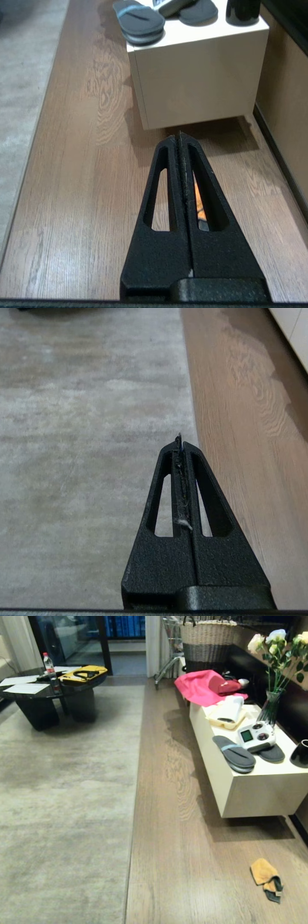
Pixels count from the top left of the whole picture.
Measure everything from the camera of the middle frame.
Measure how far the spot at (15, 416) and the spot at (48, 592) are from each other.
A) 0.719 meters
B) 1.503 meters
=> A)
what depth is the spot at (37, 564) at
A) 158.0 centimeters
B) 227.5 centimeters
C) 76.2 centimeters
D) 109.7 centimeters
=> C)
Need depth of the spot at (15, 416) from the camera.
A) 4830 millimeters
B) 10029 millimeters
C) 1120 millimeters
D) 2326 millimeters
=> C)
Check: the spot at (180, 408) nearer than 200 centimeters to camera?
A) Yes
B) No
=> A)
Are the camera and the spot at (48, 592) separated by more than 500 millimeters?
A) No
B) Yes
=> B)
